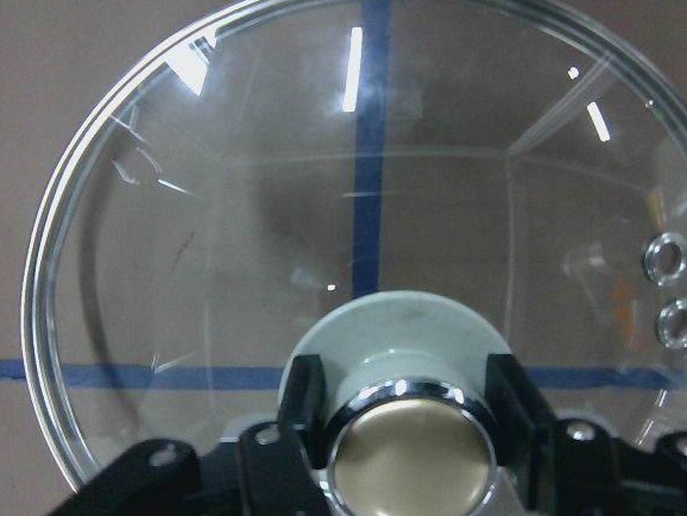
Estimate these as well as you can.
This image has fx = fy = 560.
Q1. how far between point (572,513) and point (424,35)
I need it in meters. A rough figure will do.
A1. 0.15 meters

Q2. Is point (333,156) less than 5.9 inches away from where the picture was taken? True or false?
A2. False.

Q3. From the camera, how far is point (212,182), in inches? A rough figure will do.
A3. Estimated at 8 inches.

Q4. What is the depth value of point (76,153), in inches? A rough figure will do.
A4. I'd estimate 8 inches.

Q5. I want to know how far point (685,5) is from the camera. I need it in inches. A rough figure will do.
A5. Somewhere near 7 inches.

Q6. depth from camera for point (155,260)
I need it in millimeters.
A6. 202 millimeters from the camera.

